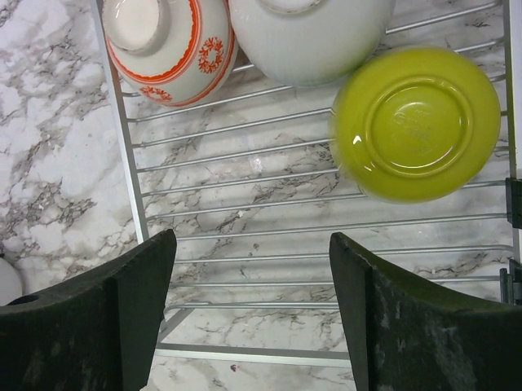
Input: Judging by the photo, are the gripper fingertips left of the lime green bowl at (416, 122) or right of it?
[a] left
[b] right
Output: [a]
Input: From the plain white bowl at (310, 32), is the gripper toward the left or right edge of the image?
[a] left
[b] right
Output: [a]
